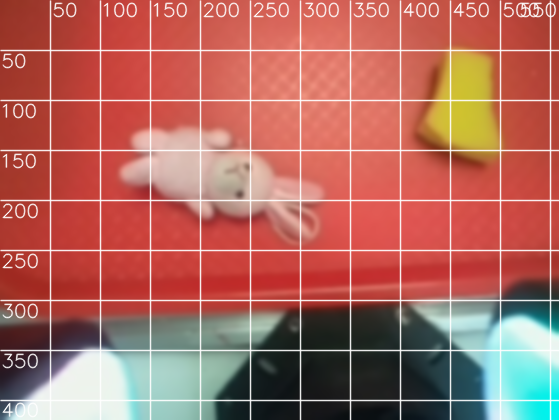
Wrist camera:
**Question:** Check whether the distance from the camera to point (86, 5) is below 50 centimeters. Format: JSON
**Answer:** {"value": true}

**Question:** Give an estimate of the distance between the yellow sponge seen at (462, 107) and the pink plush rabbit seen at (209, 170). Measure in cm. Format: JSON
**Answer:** {"value_cm": 15.0}

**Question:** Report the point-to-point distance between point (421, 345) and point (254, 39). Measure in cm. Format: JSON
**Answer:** {"value_cm": 20.4}

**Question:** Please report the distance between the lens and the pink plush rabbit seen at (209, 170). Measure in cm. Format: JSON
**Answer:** {"value_cm": 27.6}

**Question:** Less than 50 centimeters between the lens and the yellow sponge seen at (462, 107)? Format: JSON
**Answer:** {"value": true}

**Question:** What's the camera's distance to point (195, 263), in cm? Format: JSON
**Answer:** {"value_cm": 29.5}

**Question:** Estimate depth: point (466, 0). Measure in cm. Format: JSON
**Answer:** {"value_cm": 29.0}

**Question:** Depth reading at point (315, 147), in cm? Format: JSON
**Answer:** {"value_cm": 29.3}

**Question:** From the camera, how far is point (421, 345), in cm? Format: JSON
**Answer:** {"value_cm": 26.8}

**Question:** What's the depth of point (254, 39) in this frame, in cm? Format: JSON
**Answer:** {"value_cm": 29.6}

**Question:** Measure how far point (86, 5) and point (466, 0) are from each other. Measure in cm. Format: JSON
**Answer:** {"value_cm": 23.9}

